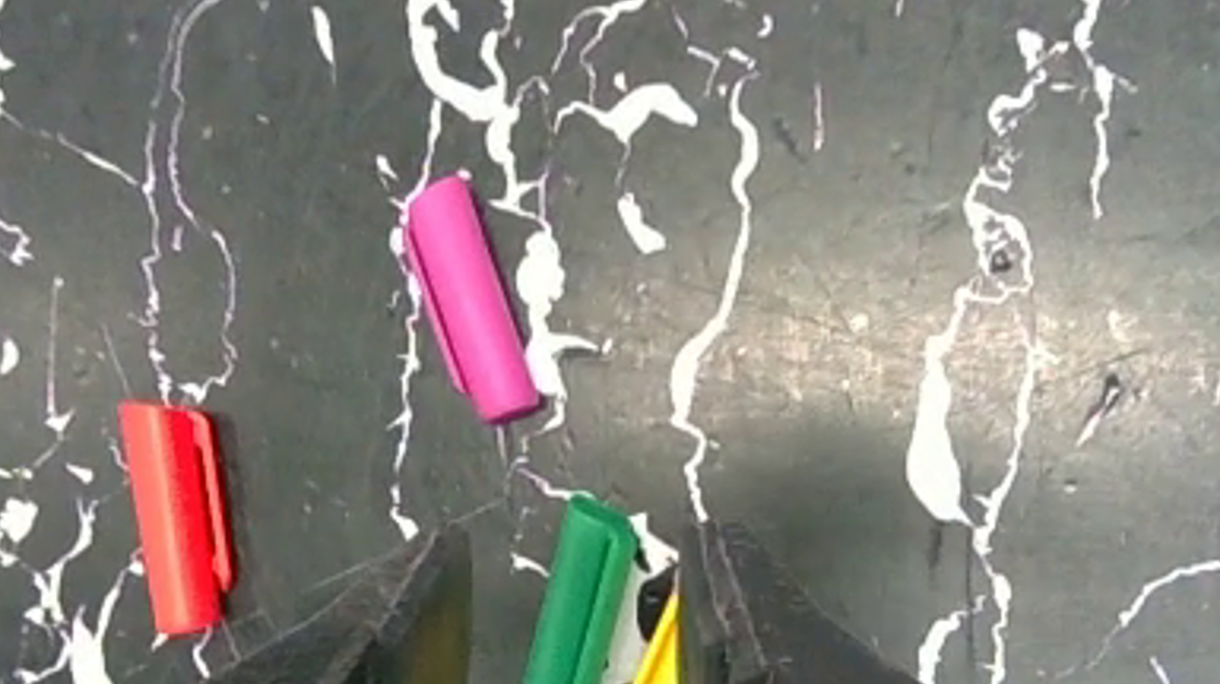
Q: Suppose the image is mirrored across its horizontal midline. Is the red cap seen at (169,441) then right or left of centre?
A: left
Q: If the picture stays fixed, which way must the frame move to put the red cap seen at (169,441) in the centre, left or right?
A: left
